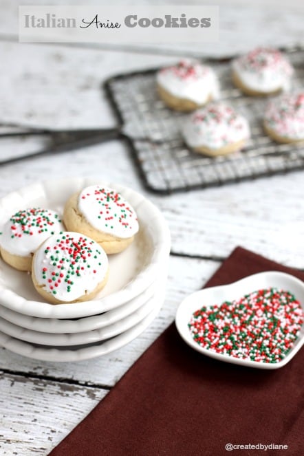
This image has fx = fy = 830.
To pick up the iced cookie located at (69, 268), how wide is it across? Round it. Answer: 0.04 m
